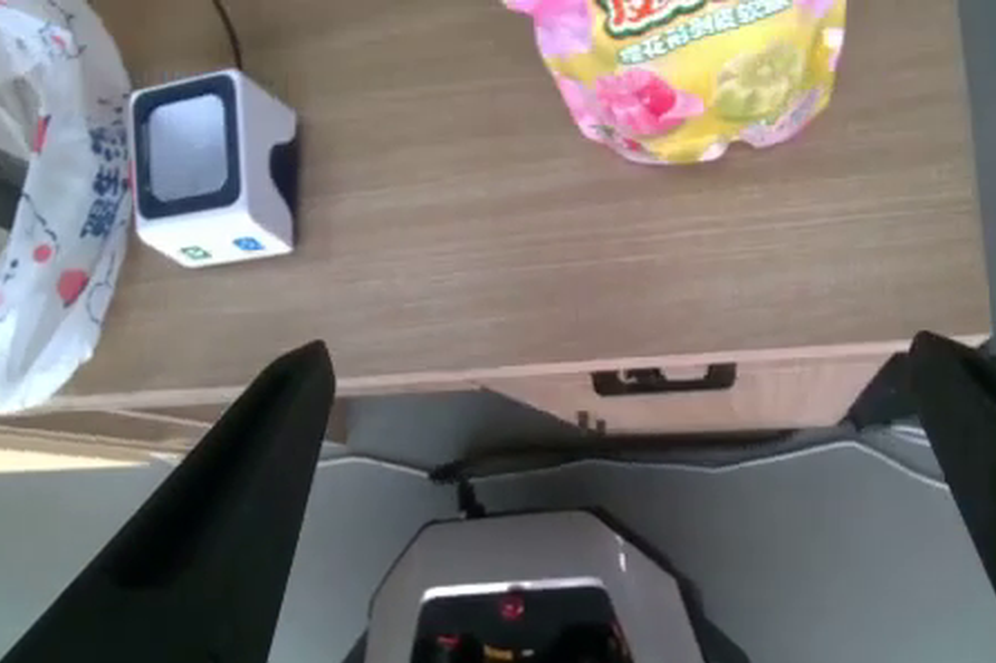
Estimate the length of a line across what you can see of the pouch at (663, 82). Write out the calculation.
Actual size ≈ 16.3 cm
Endpoints: (554, 82), (834, 82)
Size in pixels = 834 − 554 = 280 px
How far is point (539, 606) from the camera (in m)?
0.998
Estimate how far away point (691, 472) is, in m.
1.196
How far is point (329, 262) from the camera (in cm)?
52.3
